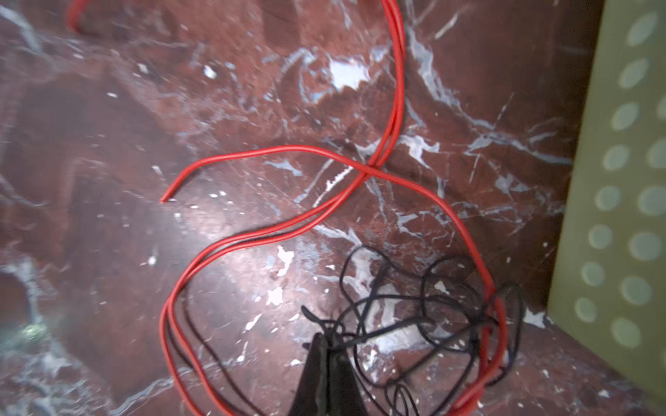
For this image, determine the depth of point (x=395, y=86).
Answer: roughly 12.2 cm
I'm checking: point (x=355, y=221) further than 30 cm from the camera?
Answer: no
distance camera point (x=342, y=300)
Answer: roughly 13.7 cm
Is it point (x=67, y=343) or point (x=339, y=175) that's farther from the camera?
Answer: point (x=67, y=343)
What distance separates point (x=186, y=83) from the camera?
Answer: roughly 13.6 cm
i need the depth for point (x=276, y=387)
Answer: roughly 14.8 cm
